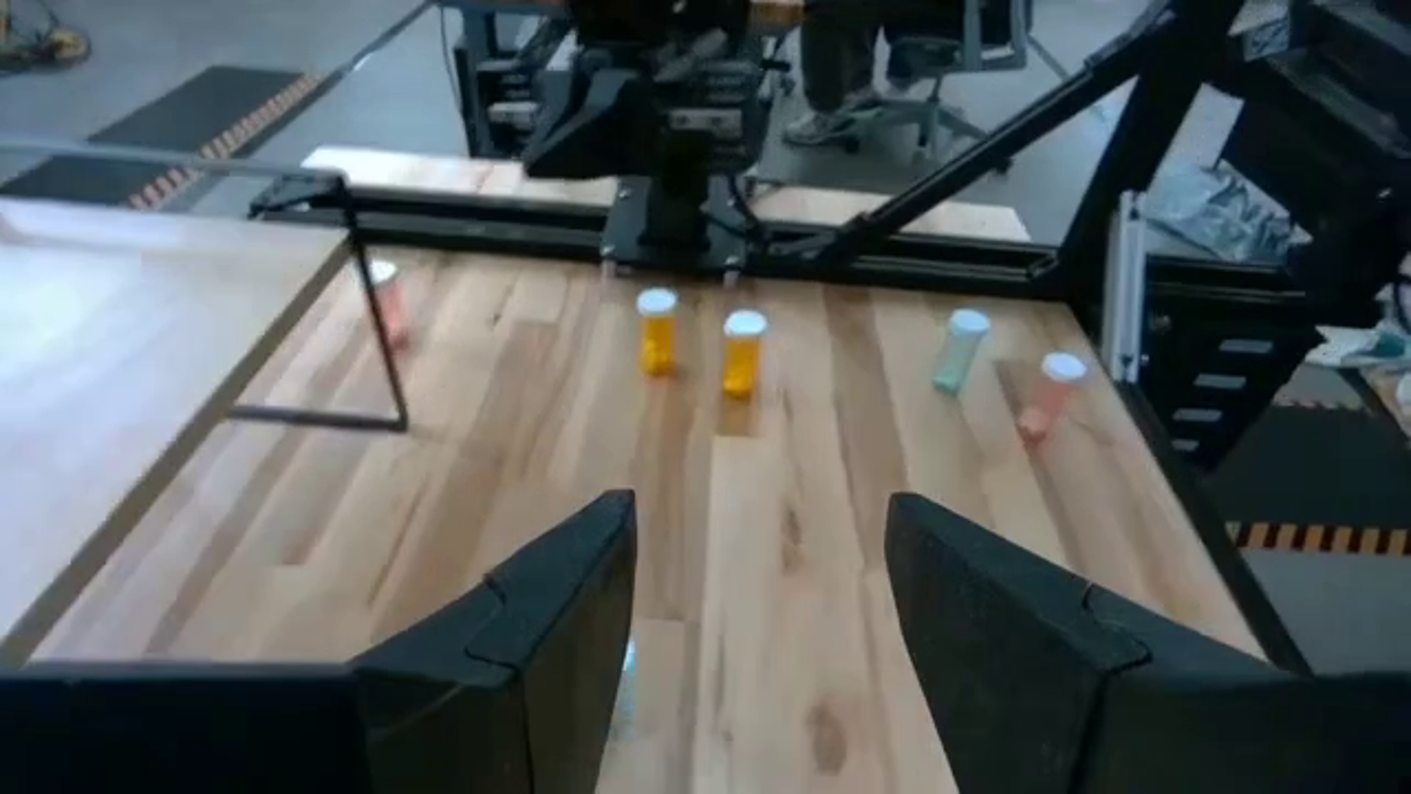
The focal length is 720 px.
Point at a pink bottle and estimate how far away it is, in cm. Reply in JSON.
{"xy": [1065, 367], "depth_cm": 48.6}
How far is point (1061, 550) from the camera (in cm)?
44.4
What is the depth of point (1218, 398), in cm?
70.0
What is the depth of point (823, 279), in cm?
64.4
